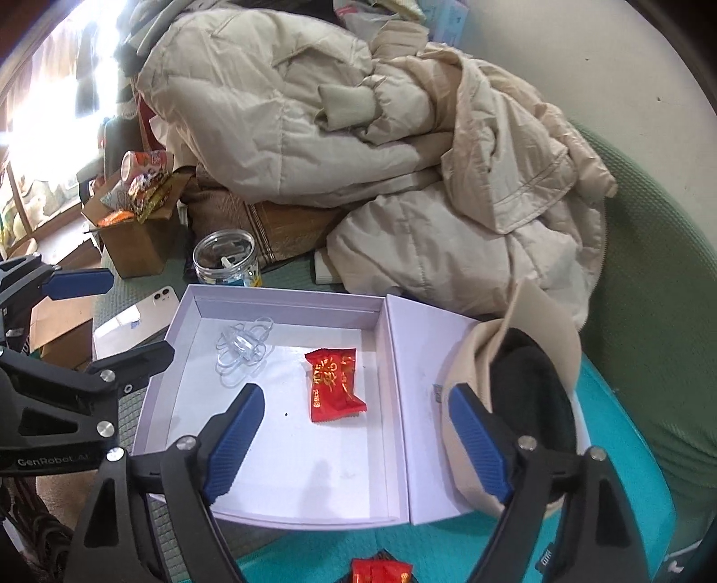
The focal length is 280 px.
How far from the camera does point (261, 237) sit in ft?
1.119

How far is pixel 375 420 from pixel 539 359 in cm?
16.8

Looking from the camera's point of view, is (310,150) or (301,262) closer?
(310,150)

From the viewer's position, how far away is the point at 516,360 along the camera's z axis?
8.25 inches

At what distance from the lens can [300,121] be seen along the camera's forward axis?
25.8 cm

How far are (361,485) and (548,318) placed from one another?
0.277 metres

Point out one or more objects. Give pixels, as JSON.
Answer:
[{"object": "plain pale wall", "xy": [604, 58]}, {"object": "window", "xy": [40, 107]}]

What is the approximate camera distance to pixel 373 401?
27.2 cm

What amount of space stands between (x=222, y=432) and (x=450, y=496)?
18.4 centimetres

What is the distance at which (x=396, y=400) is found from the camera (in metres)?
0.222

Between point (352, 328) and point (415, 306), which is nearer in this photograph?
point (415, 306)

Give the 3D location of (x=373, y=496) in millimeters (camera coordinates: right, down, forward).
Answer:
(16, 167, 208)

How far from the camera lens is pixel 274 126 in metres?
0.247

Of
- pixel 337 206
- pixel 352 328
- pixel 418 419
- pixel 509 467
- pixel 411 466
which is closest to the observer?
pixel 509 467

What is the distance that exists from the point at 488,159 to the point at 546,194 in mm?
111

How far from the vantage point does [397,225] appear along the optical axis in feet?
1.065

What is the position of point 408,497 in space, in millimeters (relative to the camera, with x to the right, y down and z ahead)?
(38, 136, 166)

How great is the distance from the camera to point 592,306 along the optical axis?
0.345 m
